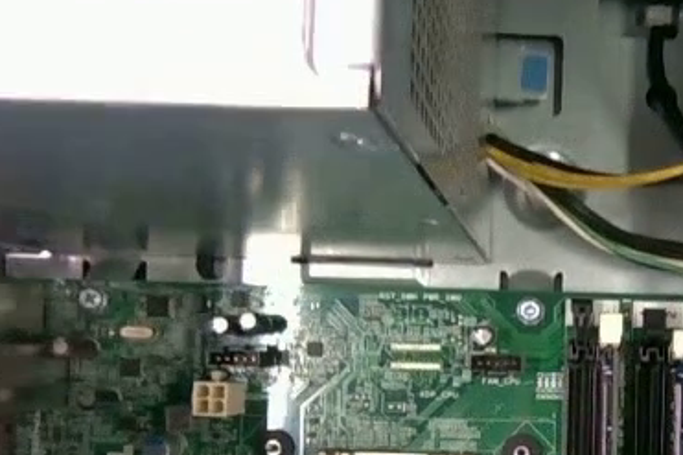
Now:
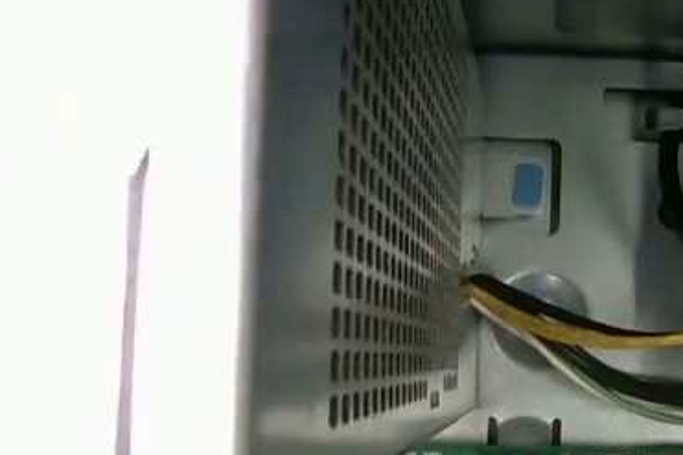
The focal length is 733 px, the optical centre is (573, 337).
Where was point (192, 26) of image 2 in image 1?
out of view
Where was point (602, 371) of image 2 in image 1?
[598, 223]
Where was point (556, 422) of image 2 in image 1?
[558, 275]
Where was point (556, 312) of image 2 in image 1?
[560, 165]
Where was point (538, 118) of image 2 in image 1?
[543, 18]
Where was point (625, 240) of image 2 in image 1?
[618, 124]
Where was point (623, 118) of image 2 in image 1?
[616, 18]
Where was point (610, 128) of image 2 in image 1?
[605, 26]
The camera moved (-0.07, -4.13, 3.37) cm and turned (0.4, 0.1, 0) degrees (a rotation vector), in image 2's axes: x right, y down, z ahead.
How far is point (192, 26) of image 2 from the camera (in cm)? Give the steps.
Same point in image 1: out of view, so can't triangulate
Depth: about 4.9 cm
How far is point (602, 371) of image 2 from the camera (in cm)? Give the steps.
Same point in image 1: (598, 223)
Lens distortion: small
Corrected for the turn = (598, 223) rotated by (-0.4, -0.1, 0) degrees = (597, 228)
Parallax in y = 228 - 371 = -143 px
Pixels from centre = 228 - 337 = -109 px
Depth = (focal length * move down - pixels from centre * move ahead) / parallax = (733 * (-4.13) - (-109) * 3.37) / (-143) = (-3027.29 - (-367.33)) / (-143) = -2659.96 / (-143) = 18.6 cm
